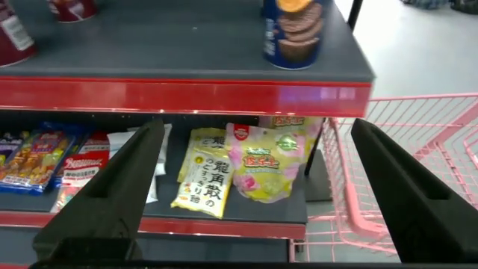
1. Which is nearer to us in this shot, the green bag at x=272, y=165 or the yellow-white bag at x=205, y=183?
the green bag
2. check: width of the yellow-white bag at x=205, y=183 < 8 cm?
no
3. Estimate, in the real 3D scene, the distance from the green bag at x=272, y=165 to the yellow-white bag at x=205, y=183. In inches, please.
7.5 in
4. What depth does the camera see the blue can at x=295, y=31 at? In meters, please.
0.242 m
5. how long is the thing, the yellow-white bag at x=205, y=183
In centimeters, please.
17.4 cm
